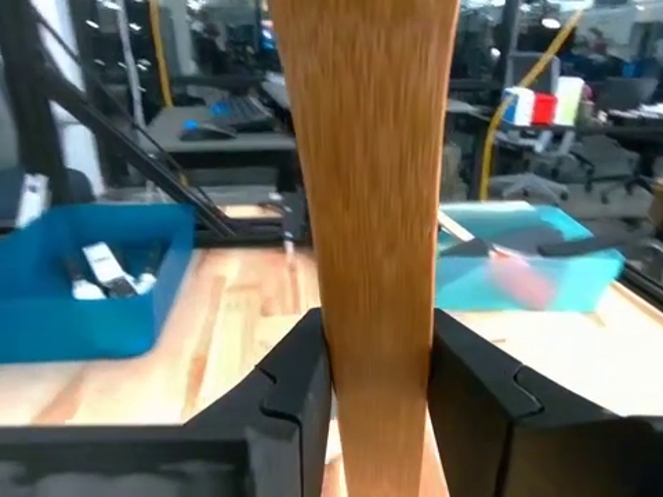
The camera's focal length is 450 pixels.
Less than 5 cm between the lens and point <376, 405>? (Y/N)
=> N
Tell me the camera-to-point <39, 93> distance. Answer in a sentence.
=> The estimated depth of point <39, 93> from the camera is 54.1 cm.
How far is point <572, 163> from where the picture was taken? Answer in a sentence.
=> Relative to the camera, point <572, 163> sits at a depth of 377.0 cm.
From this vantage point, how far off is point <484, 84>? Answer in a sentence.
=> The z-distance from the camera to point <484, 84> is 352.9 cm.
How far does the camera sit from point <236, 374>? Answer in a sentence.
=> Seen from the camera, point <236, 374> lies at a depth of 39.7 cm.
